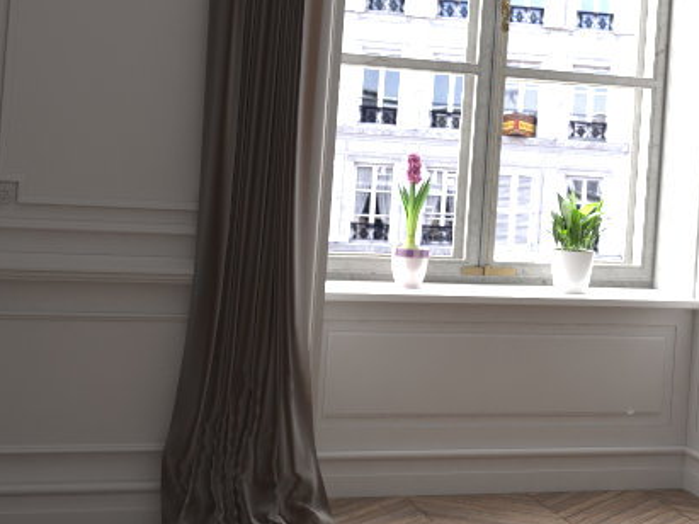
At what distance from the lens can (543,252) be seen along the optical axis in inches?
339

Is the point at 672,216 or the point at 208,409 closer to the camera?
the point at 208,409

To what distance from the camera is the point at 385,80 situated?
840cm

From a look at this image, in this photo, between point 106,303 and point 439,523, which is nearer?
point 106,303

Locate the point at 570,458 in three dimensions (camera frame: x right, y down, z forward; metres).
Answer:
(0.79, 0.70, 5.40)

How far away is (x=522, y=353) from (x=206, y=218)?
1369mm

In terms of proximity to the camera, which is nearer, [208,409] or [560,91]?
[208,409]

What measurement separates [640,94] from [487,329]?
1243 mm

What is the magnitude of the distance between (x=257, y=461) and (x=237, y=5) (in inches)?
53.4

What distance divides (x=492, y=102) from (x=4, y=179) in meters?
1.87

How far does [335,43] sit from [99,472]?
146 cm

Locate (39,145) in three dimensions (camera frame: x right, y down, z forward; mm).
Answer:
(-893, -345, 4508)

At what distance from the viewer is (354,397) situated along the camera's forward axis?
17.0ft

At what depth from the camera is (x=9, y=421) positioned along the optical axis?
457 cm

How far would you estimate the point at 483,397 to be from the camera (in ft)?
17.4

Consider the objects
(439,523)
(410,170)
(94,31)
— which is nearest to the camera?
(94,31)

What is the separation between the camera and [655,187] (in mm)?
5732

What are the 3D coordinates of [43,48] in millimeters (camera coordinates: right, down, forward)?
(-887, -626, 4483)

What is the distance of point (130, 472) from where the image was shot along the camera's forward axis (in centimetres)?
468

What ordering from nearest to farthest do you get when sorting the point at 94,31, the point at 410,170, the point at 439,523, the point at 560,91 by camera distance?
the point at 94,31 → the point at 439,523 → the point at 410,170 → the point at 560,91

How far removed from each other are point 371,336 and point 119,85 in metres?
1.26

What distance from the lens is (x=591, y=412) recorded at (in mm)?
5417

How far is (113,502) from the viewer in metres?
4.65
